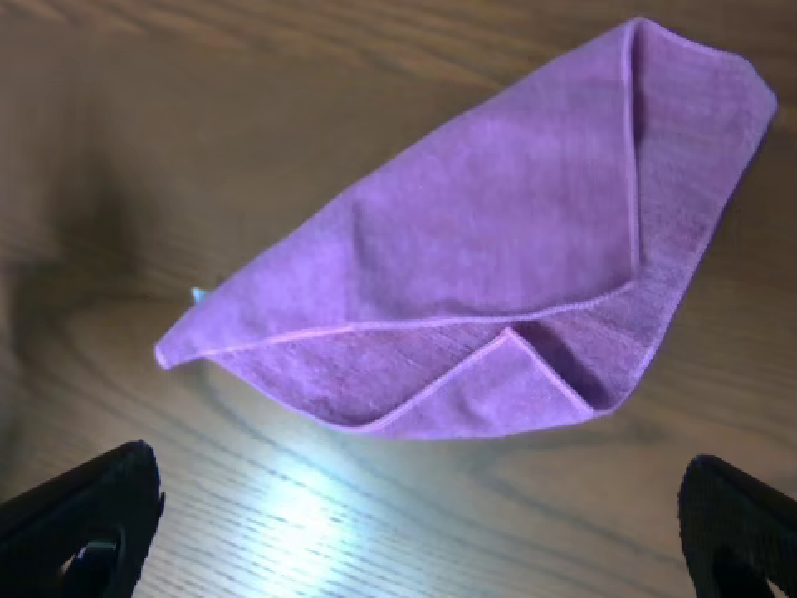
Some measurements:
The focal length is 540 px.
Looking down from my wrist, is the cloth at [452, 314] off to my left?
no
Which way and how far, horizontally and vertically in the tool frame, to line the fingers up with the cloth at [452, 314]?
right 19 millimeters, down 70 millimeters
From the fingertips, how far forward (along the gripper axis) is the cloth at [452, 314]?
about 213 millimeters
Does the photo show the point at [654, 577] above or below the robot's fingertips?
below
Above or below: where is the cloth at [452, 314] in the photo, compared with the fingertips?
above
